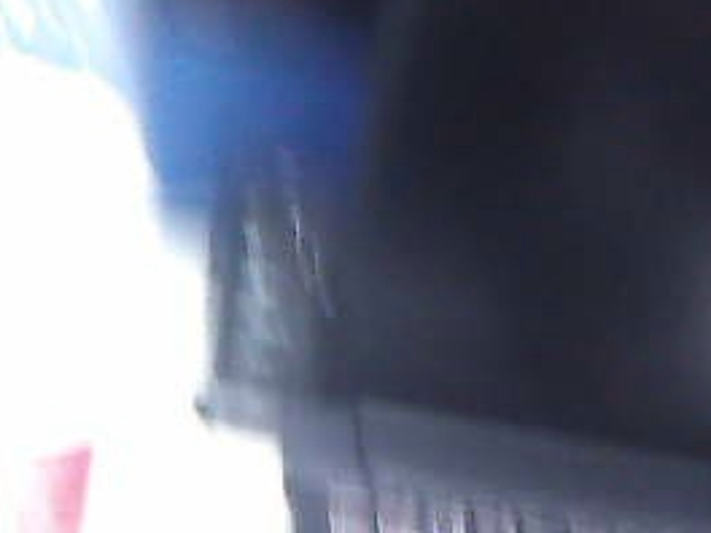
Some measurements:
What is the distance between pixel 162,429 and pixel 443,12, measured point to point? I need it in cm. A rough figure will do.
About 16 cm
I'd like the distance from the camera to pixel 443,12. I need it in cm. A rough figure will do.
About 37 cm
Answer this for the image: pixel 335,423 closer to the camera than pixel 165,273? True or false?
True
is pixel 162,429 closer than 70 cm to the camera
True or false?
True
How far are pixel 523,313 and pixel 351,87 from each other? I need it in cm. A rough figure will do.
About 23 cm
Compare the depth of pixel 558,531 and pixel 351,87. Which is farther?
Pixel 351,87
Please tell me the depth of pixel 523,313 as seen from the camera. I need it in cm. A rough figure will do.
About 41 cm
